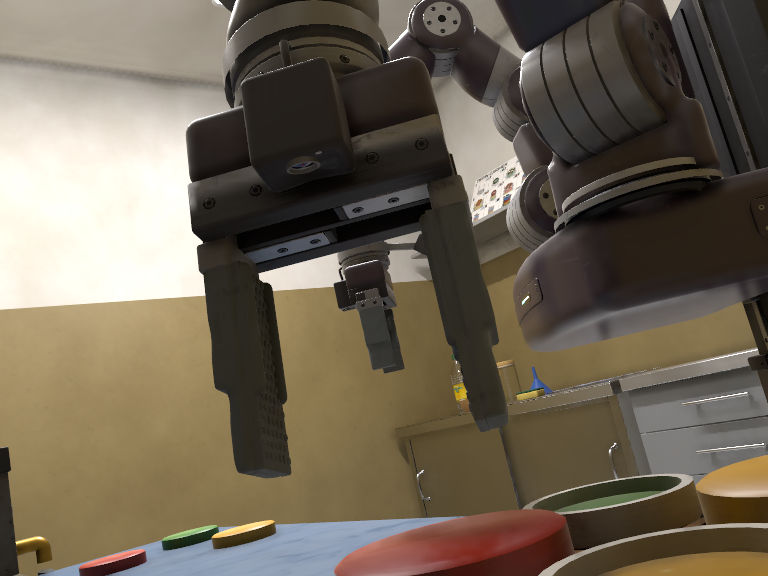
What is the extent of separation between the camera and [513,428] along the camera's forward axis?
266.1cm

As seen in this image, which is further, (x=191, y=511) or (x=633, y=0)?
(x=191, y=511)

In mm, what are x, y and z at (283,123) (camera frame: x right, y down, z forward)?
(-33, -54, 226)

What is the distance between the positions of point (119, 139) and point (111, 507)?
1.450 meters

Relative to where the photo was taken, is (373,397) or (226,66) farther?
(373,397)

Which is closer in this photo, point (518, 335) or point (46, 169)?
point (46, 169)

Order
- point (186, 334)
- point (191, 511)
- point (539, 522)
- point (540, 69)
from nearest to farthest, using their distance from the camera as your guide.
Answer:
point (539, 522) → point (540, 69) → point (191, 511) → point (186, 334)

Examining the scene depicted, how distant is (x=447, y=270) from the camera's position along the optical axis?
0.231 meters

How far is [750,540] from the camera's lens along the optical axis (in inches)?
4.57

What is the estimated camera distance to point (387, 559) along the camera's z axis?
140mm

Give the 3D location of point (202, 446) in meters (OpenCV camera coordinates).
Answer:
(-0.704, 0.614, 2.670)

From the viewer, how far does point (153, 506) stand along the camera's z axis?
2.504m

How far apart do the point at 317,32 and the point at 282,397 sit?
0.136m

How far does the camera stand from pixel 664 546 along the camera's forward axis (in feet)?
0.408

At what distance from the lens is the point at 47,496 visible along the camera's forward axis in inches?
91.29

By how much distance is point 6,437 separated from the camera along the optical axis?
2.299 m

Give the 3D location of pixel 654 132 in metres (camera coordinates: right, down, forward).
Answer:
(0.208, -0.119, 0.529)

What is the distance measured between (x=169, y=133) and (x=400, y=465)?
180.4 cm

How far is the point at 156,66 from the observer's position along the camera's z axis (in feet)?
9.633

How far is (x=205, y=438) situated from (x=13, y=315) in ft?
2.701

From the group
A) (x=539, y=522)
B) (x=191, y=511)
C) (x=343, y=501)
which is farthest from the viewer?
(x=343, y=501)

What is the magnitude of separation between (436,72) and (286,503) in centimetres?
221.6

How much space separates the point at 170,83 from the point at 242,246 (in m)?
3.059
